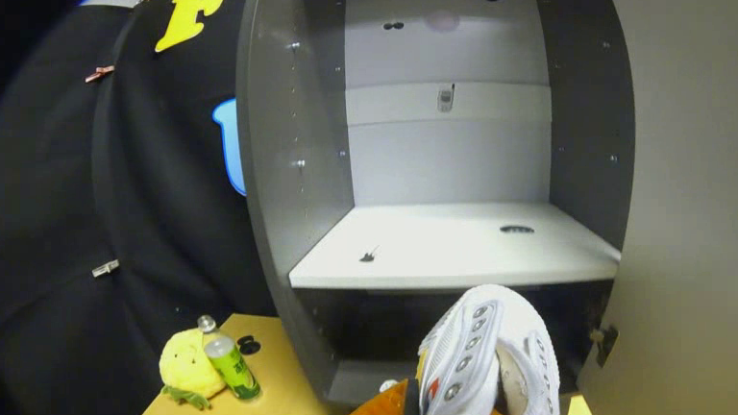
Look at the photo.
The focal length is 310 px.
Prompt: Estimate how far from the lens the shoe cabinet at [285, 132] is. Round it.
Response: Around 32cm.

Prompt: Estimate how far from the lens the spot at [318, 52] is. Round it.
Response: Around 40cm.

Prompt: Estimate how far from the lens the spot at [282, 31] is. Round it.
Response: Around 29cm.

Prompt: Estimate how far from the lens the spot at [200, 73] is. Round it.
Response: Around 64cm.

